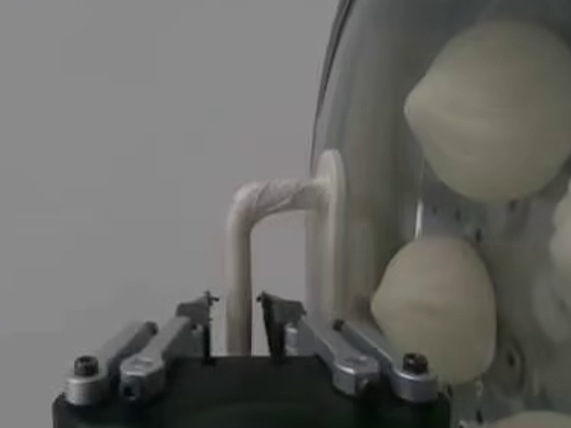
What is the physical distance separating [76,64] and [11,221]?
16.9cm

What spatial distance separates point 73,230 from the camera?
0.467 metres

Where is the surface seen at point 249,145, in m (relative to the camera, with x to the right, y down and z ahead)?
(-0.038, -0.068, 0.499)

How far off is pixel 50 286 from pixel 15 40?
9.77 inches

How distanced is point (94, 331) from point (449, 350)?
1.125 feet

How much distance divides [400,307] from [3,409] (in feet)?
1.328

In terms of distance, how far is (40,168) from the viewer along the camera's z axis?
1.507 feet

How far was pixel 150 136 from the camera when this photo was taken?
0.480m

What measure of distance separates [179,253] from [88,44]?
228mm

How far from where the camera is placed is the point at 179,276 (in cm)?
48.8

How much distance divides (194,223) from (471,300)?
0.291 meters

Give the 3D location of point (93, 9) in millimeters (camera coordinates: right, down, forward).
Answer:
(-193, -205, 468)

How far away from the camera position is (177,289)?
48.9 centimetres

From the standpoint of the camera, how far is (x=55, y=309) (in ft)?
1.524

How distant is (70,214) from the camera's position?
466 millimetres

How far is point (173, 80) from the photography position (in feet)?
1.588

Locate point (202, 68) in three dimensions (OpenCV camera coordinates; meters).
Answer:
(-0.084, -0.146, 0.489)

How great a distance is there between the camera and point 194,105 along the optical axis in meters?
0.488
